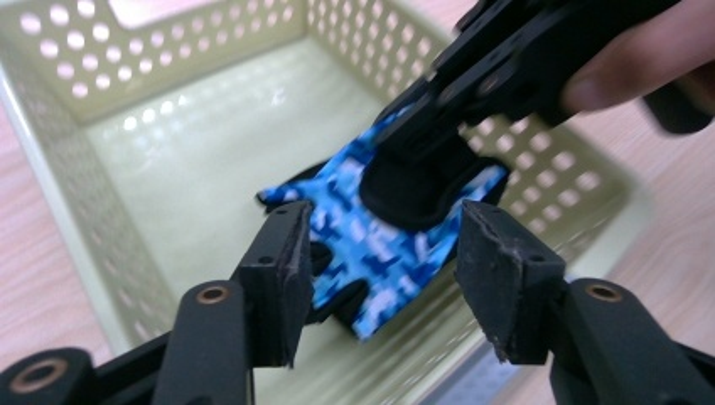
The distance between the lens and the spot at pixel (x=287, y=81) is 0.294 meters.
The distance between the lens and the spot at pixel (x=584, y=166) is 0.183 meters.
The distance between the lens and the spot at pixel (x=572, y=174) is 0.189 meters.
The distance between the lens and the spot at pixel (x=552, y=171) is 0.198 meters.
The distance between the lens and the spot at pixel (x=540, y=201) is 0.214 meters.
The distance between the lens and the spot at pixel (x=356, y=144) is 0.191 meters.
